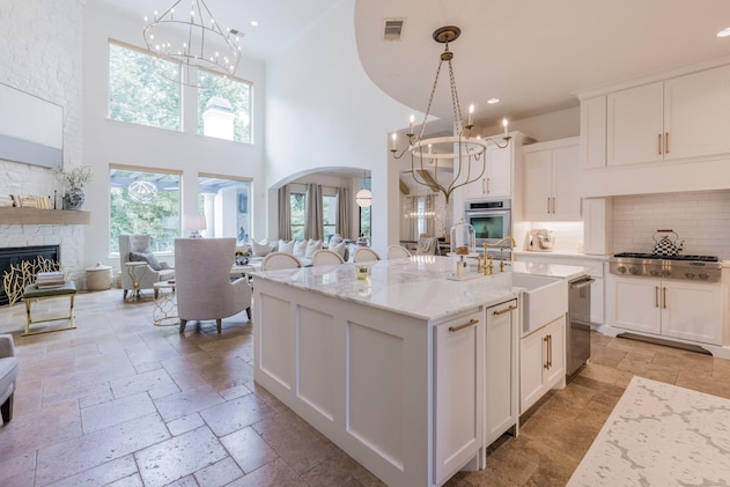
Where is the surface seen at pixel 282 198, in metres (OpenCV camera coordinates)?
(-2.39, -1.31, 10.00)

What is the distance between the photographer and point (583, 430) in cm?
210

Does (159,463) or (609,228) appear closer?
(159,463)

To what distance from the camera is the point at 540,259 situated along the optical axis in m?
4.41

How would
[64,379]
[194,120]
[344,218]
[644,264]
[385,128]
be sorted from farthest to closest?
[344,218] → [194,120] → [385,128] → [644,264] → [64,379]

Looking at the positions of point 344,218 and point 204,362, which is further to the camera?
point 344,218

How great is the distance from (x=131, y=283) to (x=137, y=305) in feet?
1.86

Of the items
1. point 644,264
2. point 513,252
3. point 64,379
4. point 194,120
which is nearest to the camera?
point 64,379

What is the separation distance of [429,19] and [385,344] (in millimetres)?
2417

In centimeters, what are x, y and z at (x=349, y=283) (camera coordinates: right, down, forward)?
(-9, 25, 212)

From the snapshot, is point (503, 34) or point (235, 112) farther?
point (235, 112)

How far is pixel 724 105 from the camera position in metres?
3.18

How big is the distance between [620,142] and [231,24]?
7.64m

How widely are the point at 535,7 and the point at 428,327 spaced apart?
8.08 ft

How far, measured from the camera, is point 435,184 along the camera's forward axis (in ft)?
9.75

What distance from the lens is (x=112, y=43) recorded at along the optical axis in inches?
282

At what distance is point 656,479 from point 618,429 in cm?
44

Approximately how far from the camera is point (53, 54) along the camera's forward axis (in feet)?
19.9

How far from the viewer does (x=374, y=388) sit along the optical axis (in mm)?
1664

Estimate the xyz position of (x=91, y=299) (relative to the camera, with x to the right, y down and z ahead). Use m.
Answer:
(-4.56, 0.93, 5.74)

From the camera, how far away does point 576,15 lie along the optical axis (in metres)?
2.53

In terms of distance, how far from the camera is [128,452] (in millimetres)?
1865

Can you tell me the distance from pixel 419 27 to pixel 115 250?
750cm
